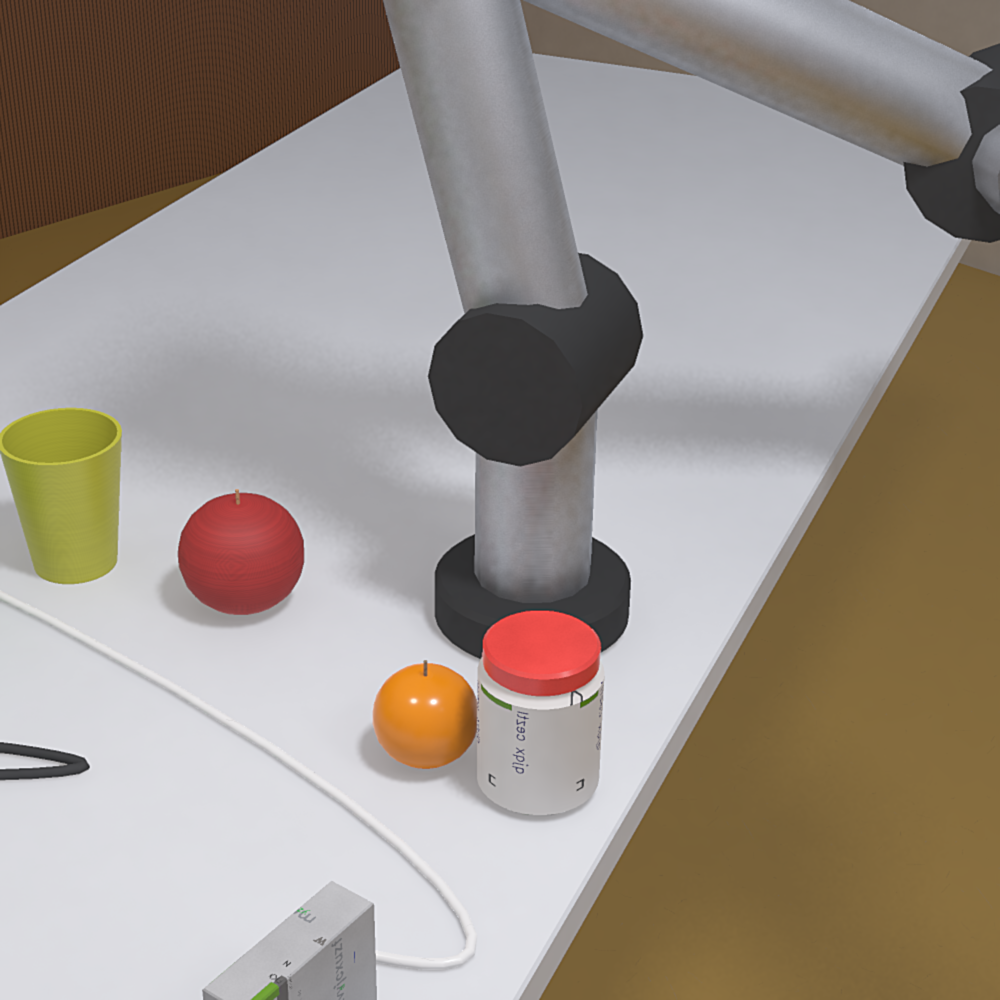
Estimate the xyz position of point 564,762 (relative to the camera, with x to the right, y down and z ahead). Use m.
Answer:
(0.036, 0.146, 0.996)

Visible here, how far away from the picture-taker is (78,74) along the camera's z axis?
4.086 meters

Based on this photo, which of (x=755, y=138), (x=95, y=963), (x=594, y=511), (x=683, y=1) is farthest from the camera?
(x=755, y=138)

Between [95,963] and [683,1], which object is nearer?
[95,963]

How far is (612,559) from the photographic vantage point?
1.192 meters

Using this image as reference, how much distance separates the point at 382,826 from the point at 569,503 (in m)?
0.240

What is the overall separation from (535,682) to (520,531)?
0.560 ft

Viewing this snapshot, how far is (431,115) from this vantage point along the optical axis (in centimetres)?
101.1

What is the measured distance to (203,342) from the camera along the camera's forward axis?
155.6 cm

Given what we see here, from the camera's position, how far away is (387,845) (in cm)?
99.7

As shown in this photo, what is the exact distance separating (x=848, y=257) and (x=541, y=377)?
783 millimetres

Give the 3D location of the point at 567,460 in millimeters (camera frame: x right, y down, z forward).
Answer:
(41, -24, 1100)

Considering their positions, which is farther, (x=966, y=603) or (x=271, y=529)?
(x=966, y=603)

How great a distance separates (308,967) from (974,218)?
0.618 metres

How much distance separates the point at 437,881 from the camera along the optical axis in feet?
3.163

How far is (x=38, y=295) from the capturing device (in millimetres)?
1639

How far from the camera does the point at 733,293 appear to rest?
1.662m

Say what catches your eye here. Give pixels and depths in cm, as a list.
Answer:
- jar (539, 713): 97.6 cm
